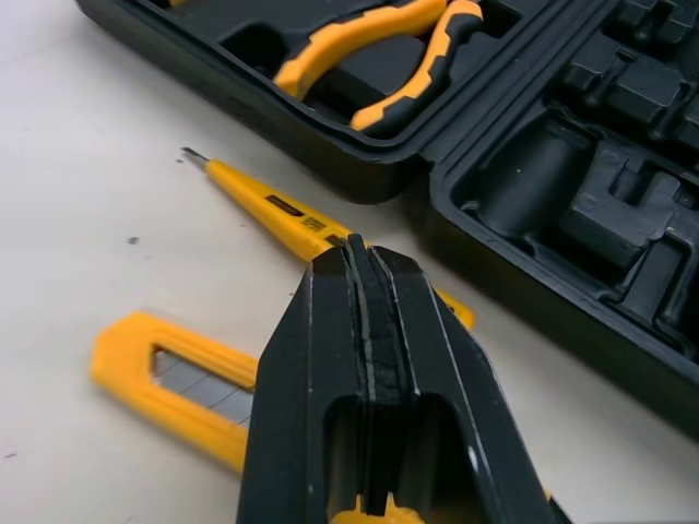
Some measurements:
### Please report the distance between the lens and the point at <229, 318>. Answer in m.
Its depth is about 0.137 meters.

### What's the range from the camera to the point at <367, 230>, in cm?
It's roughly 15.4 centimeters from the lens.

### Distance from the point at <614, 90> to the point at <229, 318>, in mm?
It's about 172 millimeters.

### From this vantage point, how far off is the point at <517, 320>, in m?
The camera is 0.136 meters from the point at <517, 320>.

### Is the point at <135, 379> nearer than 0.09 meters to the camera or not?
No.

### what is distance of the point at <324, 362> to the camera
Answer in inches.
2.4 inches.

